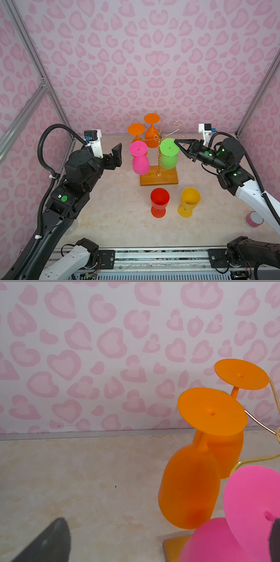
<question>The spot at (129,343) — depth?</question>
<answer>Around 55.4 cm</answer>
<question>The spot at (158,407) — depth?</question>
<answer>Around 68.8 cm</answer>
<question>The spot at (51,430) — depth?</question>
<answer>Around 68.8 cm</answer>
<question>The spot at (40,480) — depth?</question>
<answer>Around 56.9 cm</answer>
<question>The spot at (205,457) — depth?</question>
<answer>Around 28.2 cm</answer>
